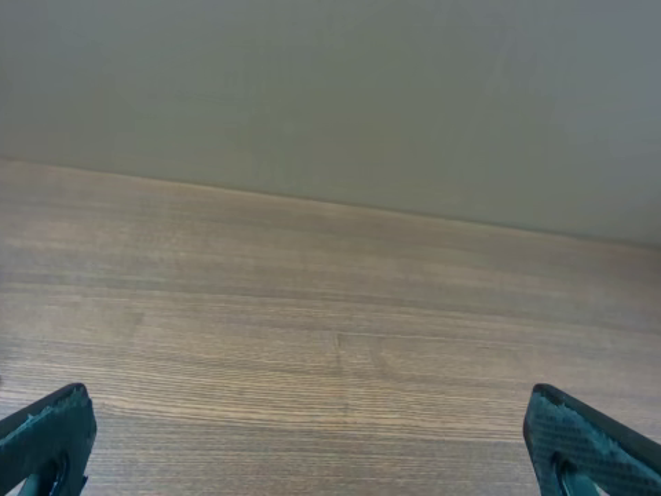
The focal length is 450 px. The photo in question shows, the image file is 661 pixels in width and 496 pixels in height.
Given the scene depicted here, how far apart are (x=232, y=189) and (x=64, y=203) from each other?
0.202 meters

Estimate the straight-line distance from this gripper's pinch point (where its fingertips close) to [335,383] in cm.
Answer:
25.1

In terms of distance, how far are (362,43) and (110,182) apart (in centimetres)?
35.0

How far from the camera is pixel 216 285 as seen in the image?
41.2cm

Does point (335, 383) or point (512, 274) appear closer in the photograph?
point (335, 383)

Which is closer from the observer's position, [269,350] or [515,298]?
[269,350]

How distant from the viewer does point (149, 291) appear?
38.5cm

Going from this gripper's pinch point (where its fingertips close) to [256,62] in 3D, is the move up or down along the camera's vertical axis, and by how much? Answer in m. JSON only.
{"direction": "up", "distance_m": 0.250}

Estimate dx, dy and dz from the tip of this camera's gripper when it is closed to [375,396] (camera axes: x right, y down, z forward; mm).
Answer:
(37, 76, 239)

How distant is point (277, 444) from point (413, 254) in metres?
0.314

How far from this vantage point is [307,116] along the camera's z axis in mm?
557

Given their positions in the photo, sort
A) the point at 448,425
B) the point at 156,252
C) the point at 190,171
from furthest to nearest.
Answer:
the point at 190,171
the point at 156,252
the point at 448,425

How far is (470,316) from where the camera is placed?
0.453 m

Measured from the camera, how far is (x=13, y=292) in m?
0.349

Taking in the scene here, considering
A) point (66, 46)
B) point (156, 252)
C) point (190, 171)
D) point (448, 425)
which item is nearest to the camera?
point (448, 425)

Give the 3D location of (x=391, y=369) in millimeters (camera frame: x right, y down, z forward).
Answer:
(49, 98, 363)

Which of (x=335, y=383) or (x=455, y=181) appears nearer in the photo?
(x=335, y=383)

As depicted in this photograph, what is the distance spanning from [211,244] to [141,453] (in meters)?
0.250

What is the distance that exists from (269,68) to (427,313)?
1.088ft

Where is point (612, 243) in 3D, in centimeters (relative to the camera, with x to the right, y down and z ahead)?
(43.3, -0.7, 69.9)

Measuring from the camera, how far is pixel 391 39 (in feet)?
1.694

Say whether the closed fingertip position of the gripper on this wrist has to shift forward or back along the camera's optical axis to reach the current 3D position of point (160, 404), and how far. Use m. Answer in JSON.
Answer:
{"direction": "forward", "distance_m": 0.194}

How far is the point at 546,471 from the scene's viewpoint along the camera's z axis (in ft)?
0.292

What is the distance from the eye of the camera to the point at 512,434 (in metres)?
0.328

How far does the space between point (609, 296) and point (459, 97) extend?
30.3 centimetres

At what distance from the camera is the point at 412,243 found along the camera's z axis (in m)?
0.565

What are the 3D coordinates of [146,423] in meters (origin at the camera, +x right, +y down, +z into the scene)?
(-0.116, 0.110, 0.275)
